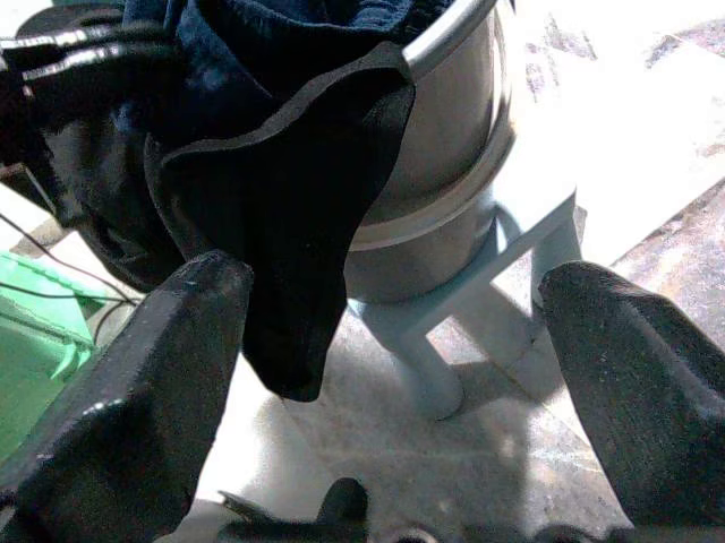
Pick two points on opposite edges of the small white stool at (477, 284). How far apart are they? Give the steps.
Physical size ≈ 27.5 cm
Opposite edges: (399, 359), (574, 192)
Size in the image = √((574 − 399)² + (359 − 192)²) = 242 px
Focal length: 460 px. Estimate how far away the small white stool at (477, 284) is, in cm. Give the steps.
Depth = focal length × physical size ÷ size in the image = 460 × 27.5 ÷ 242 = 52.3 cm
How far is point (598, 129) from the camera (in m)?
0.818
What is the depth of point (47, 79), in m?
0.214
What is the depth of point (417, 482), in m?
0.657
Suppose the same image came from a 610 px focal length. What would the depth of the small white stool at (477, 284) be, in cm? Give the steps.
Depth = focal length × physical size ÷ size in the image = 610 × 27.5 ÷ 242 = 69.3 cm
